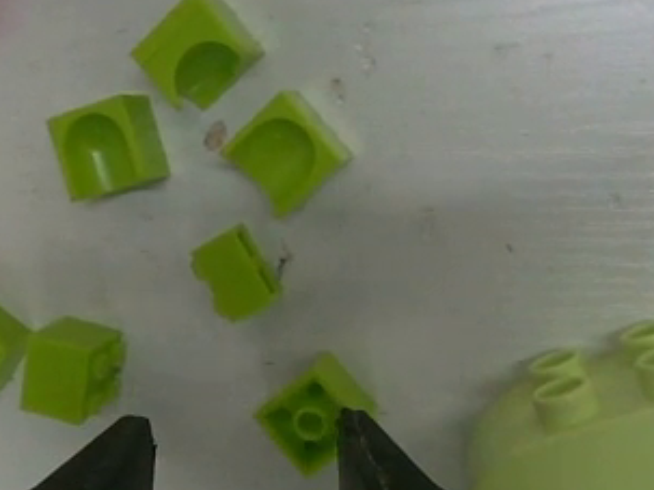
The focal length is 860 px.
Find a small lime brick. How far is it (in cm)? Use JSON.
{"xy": [199, 50], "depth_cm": 14.3}
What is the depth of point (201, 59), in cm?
14.6
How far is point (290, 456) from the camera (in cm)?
16.0
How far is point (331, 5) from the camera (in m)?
0.15
